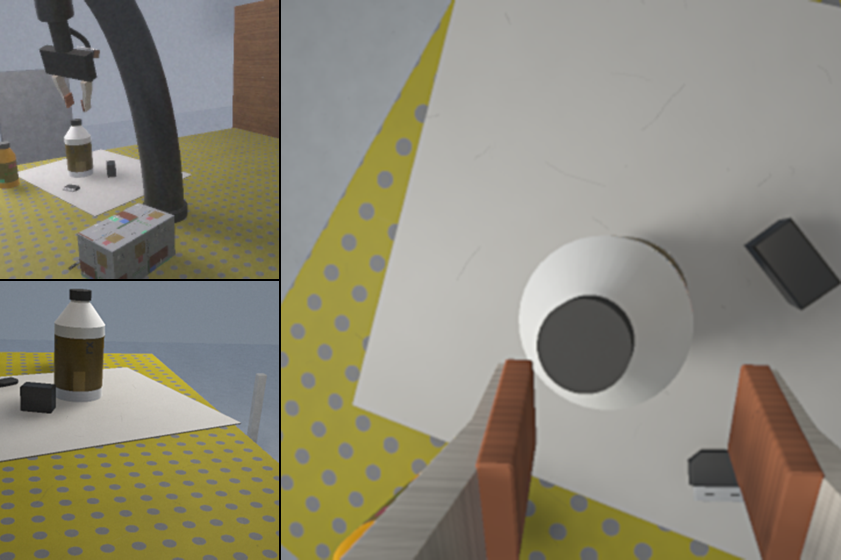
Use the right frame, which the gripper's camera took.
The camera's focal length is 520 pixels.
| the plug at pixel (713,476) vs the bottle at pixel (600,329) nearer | the bottle |
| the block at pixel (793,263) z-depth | 25.0 centimetres |
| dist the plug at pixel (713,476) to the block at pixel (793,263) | 13.0 centimetres |
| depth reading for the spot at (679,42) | 28.6 centimetres |
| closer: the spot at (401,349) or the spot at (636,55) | the spot at (636,55) |
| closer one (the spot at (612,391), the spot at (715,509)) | the spot at (612,391) |
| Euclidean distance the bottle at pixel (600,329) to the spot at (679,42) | 20.3 centimetres |
